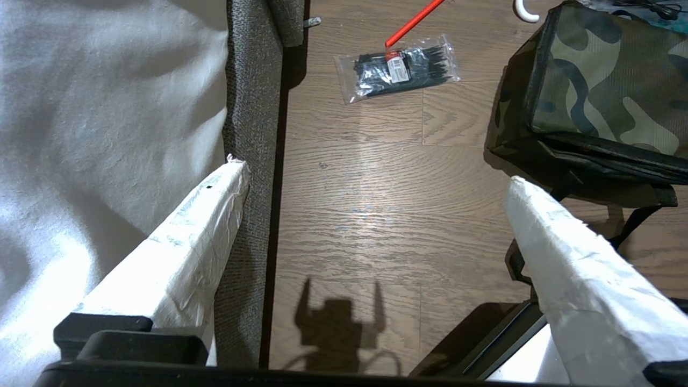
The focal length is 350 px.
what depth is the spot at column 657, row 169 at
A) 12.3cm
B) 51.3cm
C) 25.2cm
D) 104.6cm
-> B
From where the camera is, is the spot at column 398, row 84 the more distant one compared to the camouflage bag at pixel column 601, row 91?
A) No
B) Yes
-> B
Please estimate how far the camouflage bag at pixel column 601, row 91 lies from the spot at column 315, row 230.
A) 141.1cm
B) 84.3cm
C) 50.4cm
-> C
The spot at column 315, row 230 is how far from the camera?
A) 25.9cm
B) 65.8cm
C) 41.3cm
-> B
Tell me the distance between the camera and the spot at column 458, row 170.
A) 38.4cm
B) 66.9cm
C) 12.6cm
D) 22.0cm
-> B
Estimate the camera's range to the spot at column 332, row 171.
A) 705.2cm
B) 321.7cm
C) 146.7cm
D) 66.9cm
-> D
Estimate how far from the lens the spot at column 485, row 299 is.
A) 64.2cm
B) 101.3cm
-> A
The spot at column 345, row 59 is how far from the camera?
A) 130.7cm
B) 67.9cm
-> B
